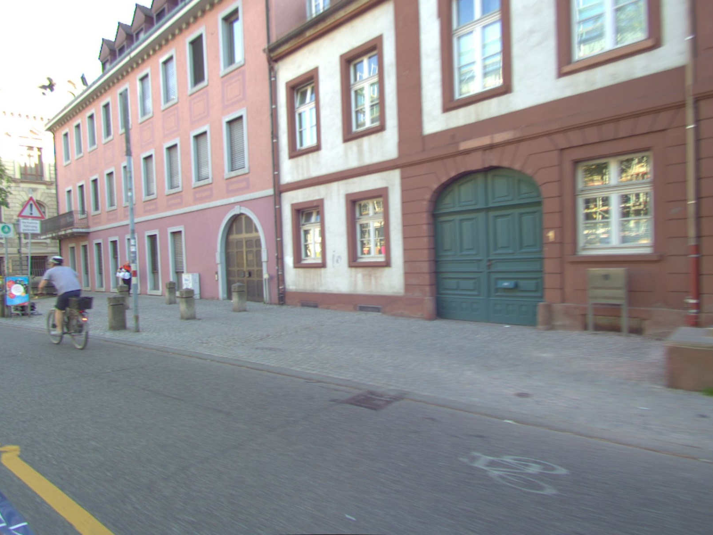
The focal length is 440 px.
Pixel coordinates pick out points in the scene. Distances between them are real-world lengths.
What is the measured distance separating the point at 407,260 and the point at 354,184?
2590 millimetres

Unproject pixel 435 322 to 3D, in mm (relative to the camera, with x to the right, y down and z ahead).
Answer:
(1790, 1204, 10237)

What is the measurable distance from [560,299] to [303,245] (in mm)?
7700

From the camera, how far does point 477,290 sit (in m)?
9.86

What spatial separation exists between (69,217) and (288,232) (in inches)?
752

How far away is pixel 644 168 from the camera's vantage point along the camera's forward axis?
8096mm

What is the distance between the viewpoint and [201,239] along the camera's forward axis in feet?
57.3

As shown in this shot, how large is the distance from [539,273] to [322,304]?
20.3ft

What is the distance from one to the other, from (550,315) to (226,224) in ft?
38.3

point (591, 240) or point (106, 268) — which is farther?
point (106, 268)

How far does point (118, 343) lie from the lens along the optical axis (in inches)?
356

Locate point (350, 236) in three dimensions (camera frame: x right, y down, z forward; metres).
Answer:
(-0.18, -0.81, 12.02)

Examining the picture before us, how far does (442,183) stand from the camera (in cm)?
1002

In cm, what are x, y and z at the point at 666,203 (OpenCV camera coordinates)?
(490, -99, 730)

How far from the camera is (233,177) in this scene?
1567 cm

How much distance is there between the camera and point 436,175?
1013 centimetres

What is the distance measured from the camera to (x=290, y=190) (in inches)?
537

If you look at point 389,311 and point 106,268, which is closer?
point 389,311

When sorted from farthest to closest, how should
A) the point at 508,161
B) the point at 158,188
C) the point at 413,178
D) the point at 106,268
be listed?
1. the point at 106,268
2. the point at 158,188
3. the point at 413,178
4. the point at 508,161

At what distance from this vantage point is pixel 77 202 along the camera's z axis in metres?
27.0

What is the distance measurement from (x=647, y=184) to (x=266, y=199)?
10.5m

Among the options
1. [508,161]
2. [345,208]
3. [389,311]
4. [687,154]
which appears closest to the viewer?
[687,154]

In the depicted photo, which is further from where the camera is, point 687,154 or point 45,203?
point 45,203
